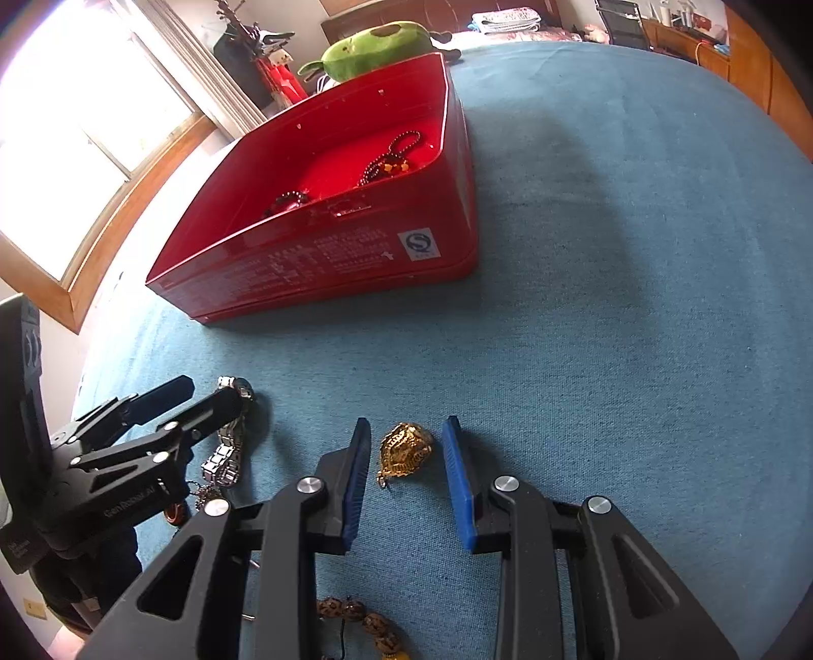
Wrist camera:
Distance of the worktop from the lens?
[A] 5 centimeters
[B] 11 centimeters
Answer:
B
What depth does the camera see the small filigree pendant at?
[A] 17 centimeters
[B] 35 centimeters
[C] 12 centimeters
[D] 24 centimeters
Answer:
C
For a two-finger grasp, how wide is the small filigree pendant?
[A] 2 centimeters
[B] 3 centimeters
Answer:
A
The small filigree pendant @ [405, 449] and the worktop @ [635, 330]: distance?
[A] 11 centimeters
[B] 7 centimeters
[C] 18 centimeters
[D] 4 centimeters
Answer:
A
